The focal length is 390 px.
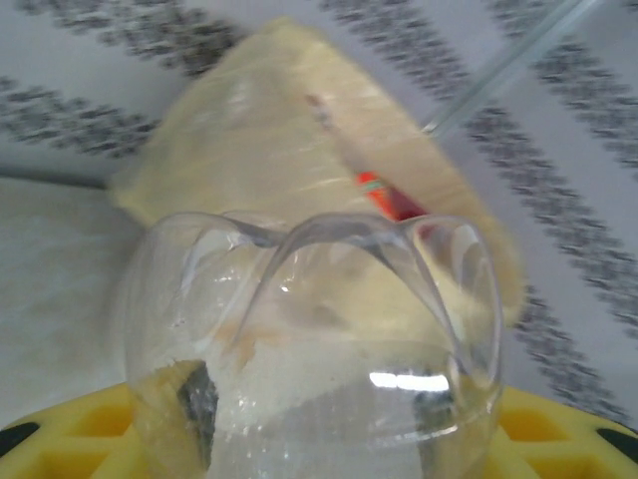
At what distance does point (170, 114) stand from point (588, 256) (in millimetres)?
627

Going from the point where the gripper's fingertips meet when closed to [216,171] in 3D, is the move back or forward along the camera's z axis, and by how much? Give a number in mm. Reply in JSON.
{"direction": "forward", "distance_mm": 98}

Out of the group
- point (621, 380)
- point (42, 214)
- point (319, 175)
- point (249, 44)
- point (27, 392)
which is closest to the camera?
point (319, 175)

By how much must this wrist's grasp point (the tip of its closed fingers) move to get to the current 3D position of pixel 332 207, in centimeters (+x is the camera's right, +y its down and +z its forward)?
(0.9, -5.1, 9.0)

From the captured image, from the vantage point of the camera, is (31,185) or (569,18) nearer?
(31,185)

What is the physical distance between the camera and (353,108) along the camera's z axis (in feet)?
1.291

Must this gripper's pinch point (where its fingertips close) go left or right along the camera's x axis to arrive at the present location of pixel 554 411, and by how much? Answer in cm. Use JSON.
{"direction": "right", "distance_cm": 4.3}

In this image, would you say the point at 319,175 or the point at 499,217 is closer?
the point at 319,175

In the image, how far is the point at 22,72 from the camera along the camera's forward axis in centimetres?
33.5

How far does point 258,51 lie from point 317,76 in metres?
0.152

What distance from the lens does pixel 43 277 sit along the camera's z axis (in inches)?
14.17

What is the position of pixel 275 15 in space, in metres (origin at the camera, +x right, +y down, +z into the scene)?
(-0.038, -0.235, 0.403)

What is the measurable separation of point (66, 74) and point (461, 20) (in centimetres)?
48.9

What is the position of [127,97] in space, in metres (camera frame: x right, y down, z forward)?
(-0.192, -0.150, 0.402)

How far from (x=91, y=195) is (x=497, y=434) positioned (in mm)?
490

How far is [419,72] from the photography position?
591 millimetres

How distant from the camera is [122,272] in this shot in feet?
1.378

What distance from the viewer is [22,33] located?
31.2 cm

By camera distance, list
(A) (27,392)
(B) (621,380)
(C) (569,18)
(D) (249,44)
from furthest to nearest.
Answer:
(C) (569,18)
(B) (621,380)
(A) (27,392)
(D) (249,44)

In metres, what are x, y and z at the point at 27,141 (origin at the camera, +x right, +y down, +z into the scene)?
(-0.287, -0.102, 0.390)

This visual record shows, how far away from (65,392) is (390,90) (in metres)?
0.553

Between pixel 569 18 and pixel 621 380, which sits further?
pixel 569 18

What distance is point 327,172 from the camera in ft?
0.594

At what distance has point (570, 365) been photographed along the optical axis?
0.598 meters

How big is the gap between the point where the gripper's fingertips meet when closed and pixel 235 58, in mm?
187

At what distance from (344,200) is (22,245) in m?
0.341

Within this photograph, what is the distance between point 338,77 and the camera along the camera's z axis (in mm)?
367
